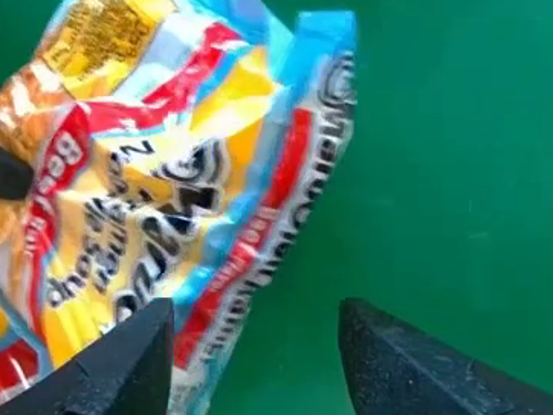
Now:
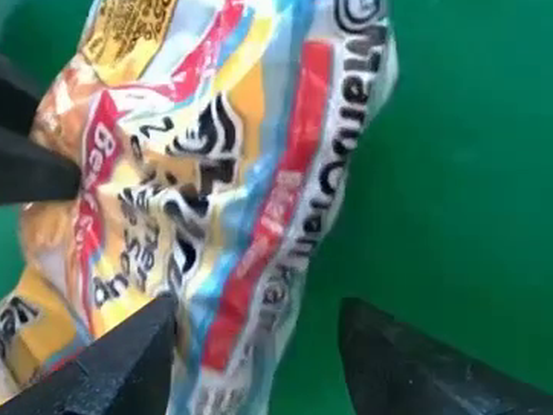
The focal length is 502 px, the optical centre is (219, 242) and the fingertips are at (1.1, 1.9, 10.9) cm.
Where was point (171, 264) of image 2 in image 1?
[139, 272]
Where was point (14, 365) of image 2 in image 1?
out of view
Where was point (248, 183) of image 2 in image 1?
[231, 213]
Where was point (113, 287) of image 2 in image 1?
[67, 288]
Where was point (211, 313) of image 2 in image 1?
[182, 318]
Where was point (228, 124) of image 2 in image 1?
[218, 162]
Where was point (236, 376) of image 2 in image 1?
[194, 373]
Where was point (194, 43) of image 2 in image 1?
[169, 74]
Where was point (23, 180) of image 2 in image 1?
out of view
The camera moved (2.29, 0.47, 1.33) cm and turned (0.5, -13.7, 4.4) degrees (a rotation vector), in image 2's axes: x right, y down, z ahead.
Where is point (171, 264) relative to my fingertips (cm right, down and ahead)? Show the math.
Match in image 1: (139, 272)
Lens distortion: small
Without the rotation = (139, 272) rotated by (-0.5, 13.7, -4.4) degrees = (262, 278)
Parallax in x = 262 - 171 = 91 px
Pixels from centre = 262 - 219 = 43 px
Depth = (focal length × move right - pixels from centre × move ahead) / parallax = (502 × 2.29 - 43 × 1.33) / 91 = (1149.58 - 57.19) / 91 = 1092.39 / 91 = 12.0 cm
Right of the camera = (x - centre x) × depth / focal length = (171 - 219) × 12.0 / 502 = -1.1 cm
Down from the camera = (y - centre y) × depth / focal length = (264 - 242) × 12.0 / 502 = 0.5 cm
From the fingertips = (right, down, depth) - fingertips = (-1.1, 0.5, 12.0) - (1.1, 1.9, 10.9) = (-2.2, -1.4, 1.1) cm
Between the fingers? maybe
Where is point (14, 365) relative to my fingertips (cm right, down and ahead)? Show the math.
Match in image 1: out of view, so can't triangulate
Estimated depth ≈ 19.3 cm
Right of the camera = (x - centre x) × depth / focal length = (14 - 219) × 19.3 / 502 = -7.9 cm
Down from the camera = (y - centre y) × depth / focal length = (365 - 242) × 19.3 / 502 = 4.7 cm
From the fingertips = (right, down, depth) - fingertips = (-7.9, 4.7, 19.3) - (1.1, 1.9, 10.9) = (-9.0, 2.8, 8.4) cm
Between the fingers? no
